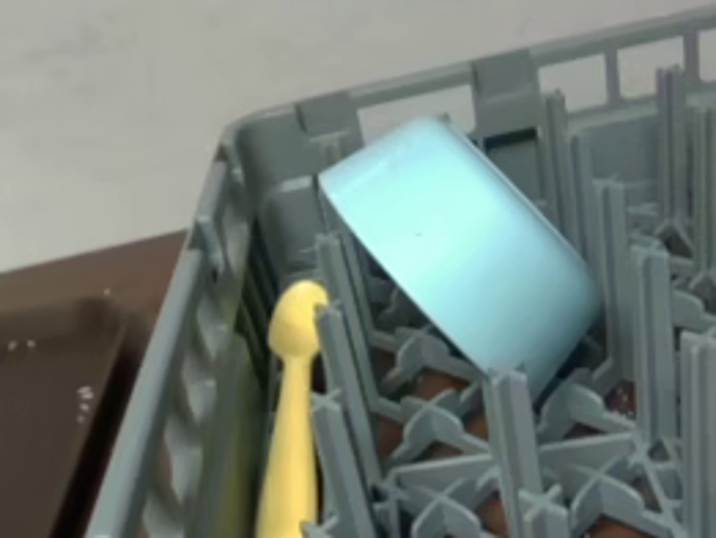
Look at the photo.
The estimated width of the light blue cup at (448, 226) is 2.1 inches.
The vector from the light blue cup at (448, 226) to the pale yellow spoon at (289, 476) has a length of 4.3 inches.
Taking its longest dimension, the light blue cup at (448, 226) measures about 4.1 inches.
